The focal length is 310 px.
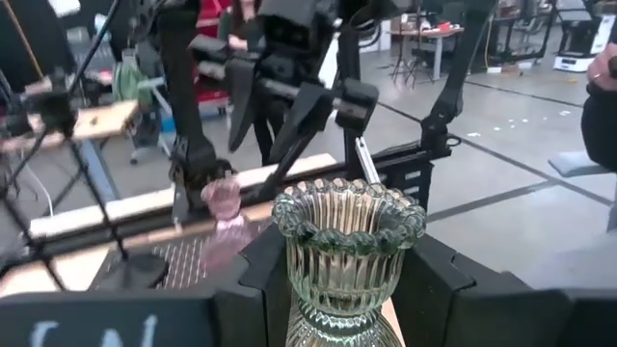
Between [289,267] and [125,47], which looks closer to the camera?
[289,267]

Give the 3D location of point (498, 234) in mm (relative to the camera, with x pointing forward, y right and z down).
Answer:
(1740, 1054, 325)

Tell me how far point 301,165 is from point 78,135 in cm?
146.8

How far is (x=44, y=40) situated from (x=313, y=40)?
4.951 meters

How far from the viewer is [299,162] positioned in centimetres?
86.4

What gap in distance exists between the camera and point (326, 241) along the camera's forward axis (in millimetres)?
70

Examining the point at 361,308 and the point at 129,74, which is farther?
the point at 129,74

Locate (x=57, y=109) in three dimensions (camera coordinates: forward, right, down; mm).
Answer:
(244, -201, -53)

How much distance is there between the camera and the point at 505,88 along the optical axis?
4142 mm

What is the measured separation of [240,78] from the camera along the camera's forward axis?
0.278 meters

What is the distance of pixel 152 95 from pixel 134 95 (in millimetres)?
222

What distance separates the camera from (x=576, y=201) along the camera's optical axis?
1.943m

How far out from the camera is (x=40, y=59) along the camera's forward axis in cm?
375.3

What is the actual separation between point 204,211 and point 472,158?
8.167 ft

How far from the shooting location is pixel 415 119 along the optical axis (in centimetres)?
335.2

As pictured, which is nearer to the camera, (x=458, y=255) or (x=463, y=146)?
(x=458, y=255)

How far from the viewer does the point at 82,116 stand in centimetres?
197.8
